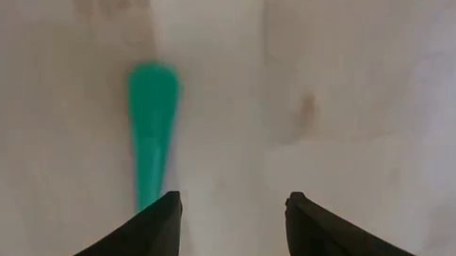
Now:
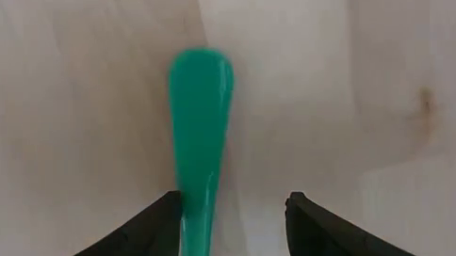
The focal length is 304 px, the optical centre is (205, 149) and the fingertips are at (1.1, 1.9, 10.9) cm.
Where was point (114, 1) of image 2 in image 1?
[83, 21]
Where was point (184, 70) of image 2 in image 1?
[141, 81]
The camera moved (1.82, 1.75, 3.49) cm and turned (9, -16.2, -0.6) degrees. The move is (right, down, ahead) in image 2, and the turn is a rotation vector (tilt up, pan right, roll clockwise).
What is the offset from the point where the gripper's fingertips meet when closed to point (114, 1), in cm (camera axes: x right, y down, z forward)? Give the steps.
Match in image 1: (83, 21)
Lens distortion: small
Corrected for the turn = (83, 21) rotated by (-9, 16.2, 0.6) degrees = (179, 80)
Parallax in y = 80 - 1 = 79 px
Pixels from centre = 80 - 149 = -69 px
Depth = (focal length * move down - pixels from centre * move ahead) / parallax = (304 * 1.75 - (-69) * 3.49) / 79 = (532 - (-240.81)) / 79 = 772.81 / 79 = 9.8 cm
Right of the camera = (x - centre x) * depth / focal length = (114 - 205) * 9.8 / 304 = -2.9 cm
Down from the camera = (y - centre y) * depth / focal length = (1 - 149) * 9.8 / 304 = -4.8 cm
Offset = (right, down, depth) - fingertips = (-2.9, -4.8, 9.8) - (1.1, 1.9, 10.9) = (-4.0, -6.7, -1.1) cm
Between the fingers? no
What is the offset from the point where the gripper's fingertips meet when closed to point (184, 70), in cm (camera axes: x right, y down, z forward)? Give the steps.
Match in image 1: (141, 81)
Lens distortion: small
Corrected for the turn = (141, 81) rotated by (-9, 16.2, 0.6) degrees = (229, 131)
Parallax in y = 131 - 70 = 61 px
Pixels from centre = 131 - 149 = -18 px
Depth = (focal length * move down - pixels from centre * move ahead) / parallax = (304 * 1.75 - (-18) * 3.49) / 61 = (532 - (-62.82)) / 61 = 594.82 / 61 = 9.8 cm
Right of the camera = (x - centre x) * depth / focal length = (184 - 205) * 9.8 / 304 = -0.7 cm
Down from the camera = (y - centre y) * depth / focal length = (70 - 149) * 9.8 / 304 = -2.5 cm
Offset = (right, down, depth) - fingertips = (-0.7, -2.5, 9.8) - (1.1, 1.9, 10.9) = (-1.8, -4.4, -1.1) cm
Between the fingers? no
